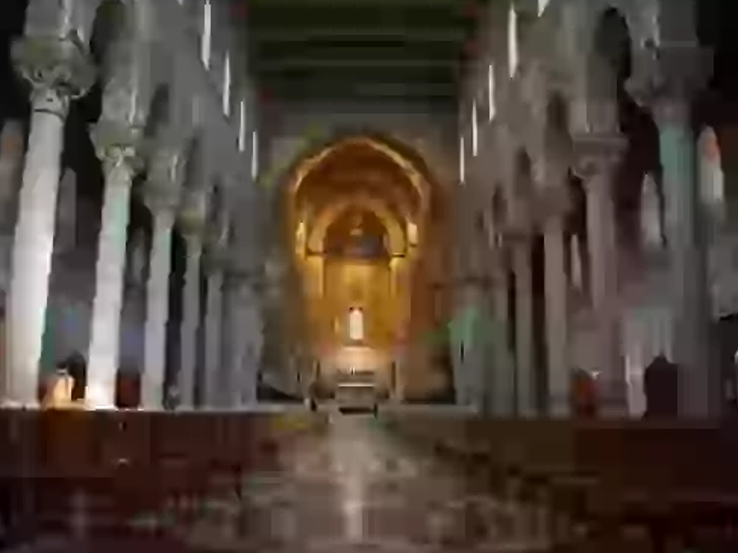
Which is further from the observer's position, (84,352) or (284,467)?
(84,352)

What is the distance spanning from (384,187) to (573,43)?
21491 mm

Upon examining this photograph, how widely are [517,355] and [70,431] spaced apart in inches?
648

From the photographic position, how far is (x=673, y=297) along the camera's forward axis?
12.3 m

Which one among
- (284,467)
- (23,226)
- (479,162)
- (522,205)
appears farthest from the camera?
(479,162)

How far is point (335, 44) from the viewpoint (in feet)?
92.3

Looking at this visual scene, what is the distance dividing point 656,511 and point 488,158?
2026 centimetres

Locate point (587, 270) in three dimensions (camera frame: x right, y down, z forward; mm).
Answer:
(5192, -144, 22813)

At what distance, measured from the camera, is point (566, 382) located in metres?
17.4

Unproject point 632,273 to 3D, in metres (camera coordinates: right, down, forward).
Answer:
(6.02, -0.07, 21.92)

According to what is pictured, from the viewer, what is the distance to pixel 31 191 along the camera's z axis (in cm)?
1218

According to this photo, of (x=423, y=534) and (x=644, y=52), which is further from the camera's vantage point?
(x=644, y=52)

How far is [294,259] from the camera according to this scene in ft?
106

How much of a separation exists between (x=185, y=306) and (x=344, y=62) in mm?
10880

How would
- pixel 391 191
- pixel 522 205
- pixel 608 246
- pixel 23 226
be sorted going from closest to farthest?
1. pixel 23 226
2. pixel 608 246
3. pixel 522 205
4. pixel 391 191

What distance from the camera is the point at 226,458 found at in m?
7.73

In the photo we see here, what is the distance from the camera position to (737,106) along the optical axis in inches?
737

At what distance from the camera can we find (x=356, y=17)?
26582 mm

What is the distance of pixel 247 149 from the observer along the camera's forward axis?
28.4 metres

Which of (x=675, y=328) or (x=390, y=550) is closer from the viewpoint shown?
(x=390, y=550)

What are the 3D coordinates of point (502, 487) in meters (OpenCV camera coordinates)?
(1.15, 1.82, 8.25)

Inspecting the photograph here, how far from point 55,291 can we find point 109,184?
709 centimetres

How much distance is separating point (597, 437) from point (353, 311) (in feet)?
106
